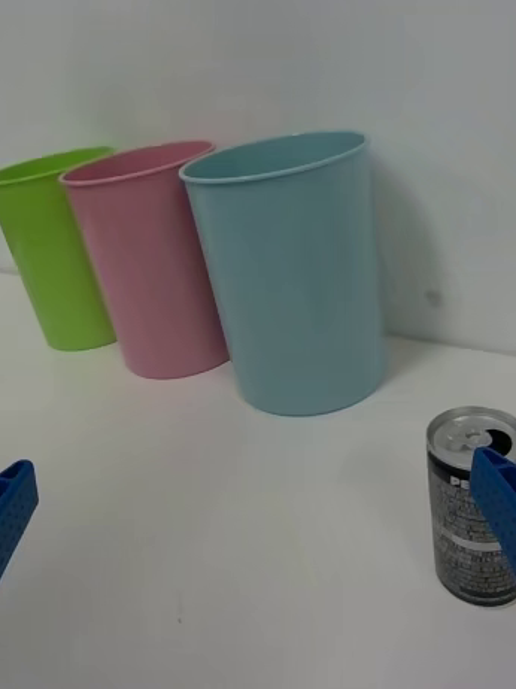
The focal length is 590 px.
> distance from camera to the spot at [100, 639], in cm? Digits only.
37
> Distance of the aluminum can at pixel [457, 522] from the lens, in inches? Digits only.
13
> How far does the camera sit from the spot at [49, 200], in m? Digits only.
0.65
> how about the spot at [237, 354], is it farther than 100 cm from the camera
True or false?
false
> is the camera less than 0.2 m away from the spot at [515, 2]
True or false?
false
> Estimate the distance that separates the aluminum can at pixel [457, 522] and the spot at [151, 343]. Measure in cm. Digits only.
37
